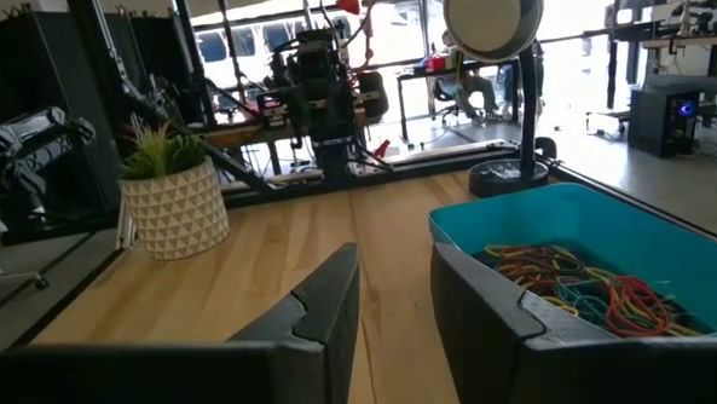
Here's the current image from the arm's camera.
The estimated depth of the surface at <580, 235> from the camera is 45.1 cm.
Of the surface at <556, 73> and the surface at <619, 264>, nearest the camera position is the surface at <619, 264>.
The surface at <13, 15> and the surface at <609, 219> differ in depth, and the closer of them is the surface at <609, 219>.
Measured in 3D, the distance from the surface at <13, 15> to the surface at <619, 264> is 429.3 cm.
The distance from the surface at <609, 219> to the surface at <56, 311> is 64.8 cm.
From the surface at <104, 74> to the surface at <556, 73> it is 482.6 cm.
In this image, the depth of the surface at <104, 74> is roughly 65.8 cm.
By my estimate, the surface at <56, 311> is 48.5 cm from the camera.
